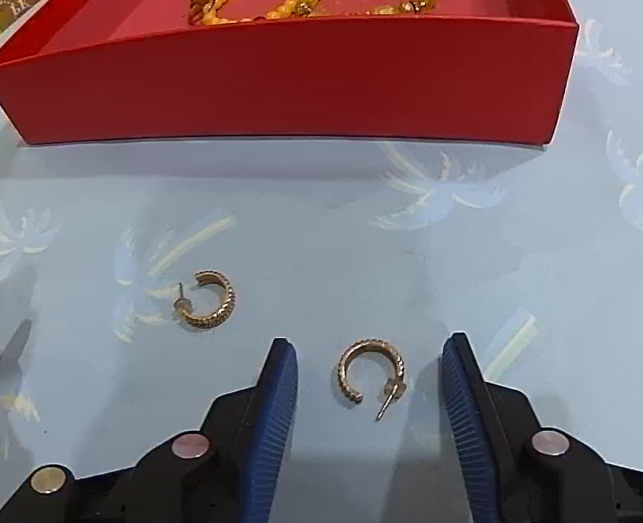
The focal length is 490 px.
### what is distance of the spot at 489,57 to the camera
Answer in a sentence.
The depth is 130 mm.

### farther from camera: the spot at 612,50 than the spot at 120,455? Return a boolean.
True

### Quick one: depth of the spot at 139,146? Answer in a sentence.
It's about 192 mm away.

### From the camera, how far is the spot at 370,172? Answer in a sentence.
It's roughly 163 mm from the lens.

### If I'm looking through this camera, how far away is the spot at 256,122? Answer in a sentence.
It's 172 mm away.

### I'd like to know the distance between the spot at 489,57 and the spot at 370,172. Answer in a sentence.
They're about 55 mm apart.

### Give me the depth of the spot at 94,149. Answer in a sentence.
That's 197 mm.

